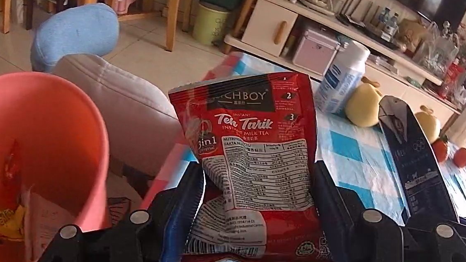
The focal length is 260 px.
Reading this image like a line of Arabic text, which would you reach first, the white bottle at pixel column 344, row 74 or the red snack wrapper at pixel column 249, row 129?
The white bottle
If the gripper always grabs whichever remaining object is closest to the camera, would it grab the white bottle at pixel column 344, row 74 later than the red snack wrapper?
Yes
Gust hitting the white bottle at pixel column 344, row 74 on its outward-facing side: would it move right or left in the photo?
Left
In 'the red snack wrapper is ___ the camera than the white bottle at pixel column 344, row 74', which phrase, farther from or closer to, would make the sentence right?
Closer to
